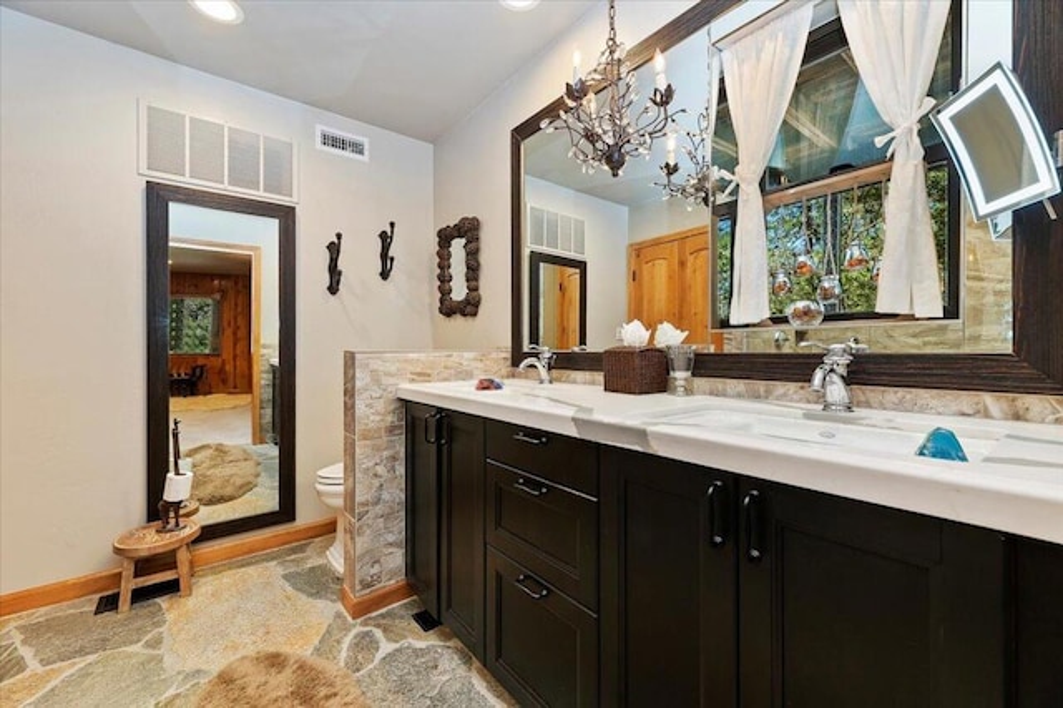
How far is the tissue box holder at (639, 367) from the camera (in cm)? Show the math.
Endpoints: (602, 370), (668, 370)
True size ≈ 24.0 cm
Size in the image = 668 - 602 = 66 px
Focal length ≈ 450 px
Distance = focal length * true size / size in the image = 450 * 24.0 / 66 = 163.6 cm
